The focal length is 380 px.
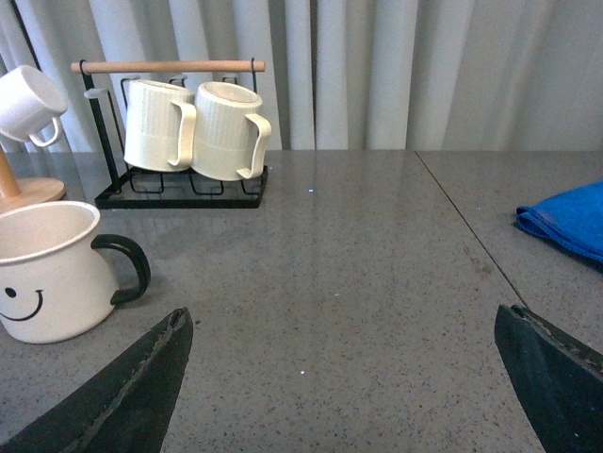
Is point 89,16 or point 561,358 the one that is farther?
point 89,16

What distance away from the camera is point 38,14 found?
2.022ft

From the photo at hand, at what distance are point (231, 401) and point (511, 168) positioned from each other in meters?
0.592

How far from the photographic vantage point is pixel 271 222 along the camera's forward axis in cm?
48.1

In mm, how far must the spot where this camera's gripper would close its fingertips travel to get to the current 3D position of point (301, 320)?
229

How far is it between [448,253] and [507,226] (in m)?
0.108

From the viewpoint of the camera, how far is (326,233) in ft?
1.484

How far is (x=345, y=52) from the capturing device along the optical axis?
64.4 cm

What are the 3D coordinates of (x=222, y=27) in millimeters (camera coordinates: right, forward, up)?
(-138, 648, 353)

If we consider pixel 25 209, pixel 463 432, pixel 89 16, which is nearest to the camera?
pixel 463 432

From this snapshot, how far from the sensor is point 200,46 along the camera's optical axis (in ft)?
2.096

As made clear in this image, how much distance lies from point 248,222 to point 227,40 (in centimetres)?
37.6

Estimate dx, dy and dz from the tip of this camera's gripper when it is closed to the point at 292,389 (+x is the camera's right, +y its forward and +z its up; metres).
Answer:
(-0.014, 0.164, -0.089)

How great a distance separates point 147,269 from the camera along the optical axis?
313 millimetres

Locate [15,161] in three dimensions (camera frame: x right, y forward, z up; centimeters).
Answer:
(-54.0, 70.0, 13.0)

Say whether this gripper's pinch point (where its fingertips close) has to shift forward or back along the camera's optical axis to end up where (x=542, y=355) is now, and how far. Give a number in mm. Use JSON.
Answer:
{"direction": "back", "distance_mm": 18}

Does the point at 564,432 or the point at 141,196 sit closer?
the point at 564,432

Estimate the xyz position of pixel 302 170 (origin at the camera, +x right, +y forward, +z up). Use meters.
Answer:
(0.002, 0.637, 0.103)

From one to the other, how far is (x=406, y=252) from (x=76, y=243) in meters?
0.315

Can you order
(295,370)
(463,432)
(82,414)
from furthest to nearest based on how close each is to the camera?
1. (295,370)
2. (463,432)
3. (82,414)

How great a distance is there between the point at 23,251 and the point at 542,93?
2.721 feet

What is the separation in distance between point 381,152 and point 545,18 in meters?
0.345

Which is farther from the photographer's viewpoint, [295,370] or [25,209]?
[25,209]

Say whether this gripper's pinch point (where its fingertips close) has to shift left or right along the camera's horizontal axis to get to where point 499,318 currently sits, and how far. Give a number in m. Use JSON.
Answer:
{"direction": "right", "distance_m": 0.045}

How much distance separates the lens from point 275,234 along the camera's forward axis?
0.452 metres

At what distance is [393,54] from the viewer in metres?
0.643

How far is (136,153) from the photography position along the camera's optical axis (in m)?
0.459
